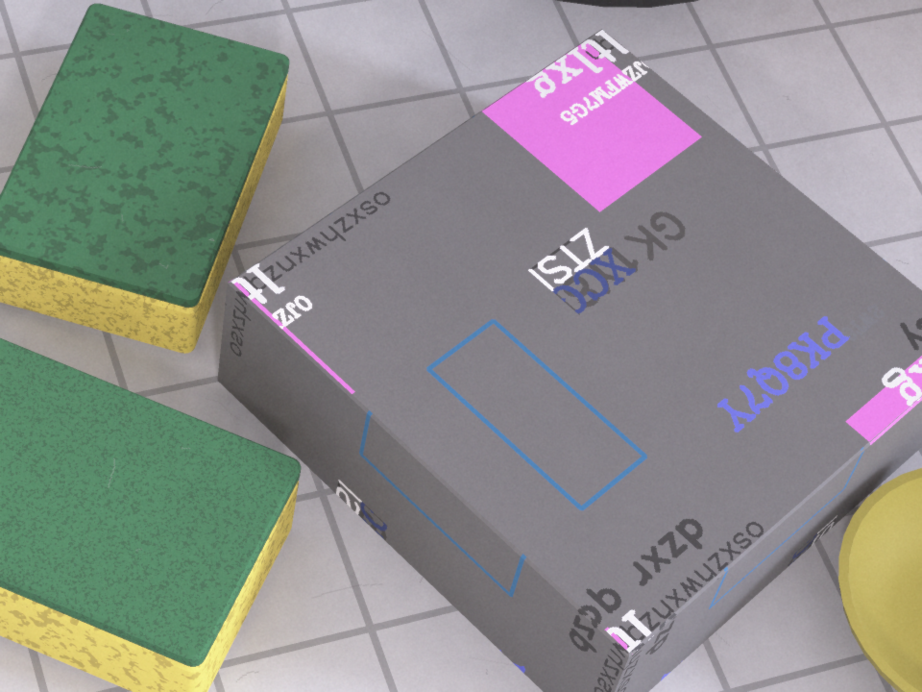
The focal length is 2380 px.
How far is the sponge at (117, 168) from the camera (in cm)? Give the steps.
Real span ≈ 7.2 cm
Endpoints: (28, 134), (244, 217)
Apparent span = √((244 - 28)² + (217 - 134)²) = 231 px
Depth = focal length × real span / apparent span = 2380 × 7.2 / 231 = 74.2 cm
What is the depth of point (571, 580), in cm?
64.6
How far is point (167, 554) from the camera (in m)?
0.653
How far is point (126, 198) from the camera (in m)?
0.727
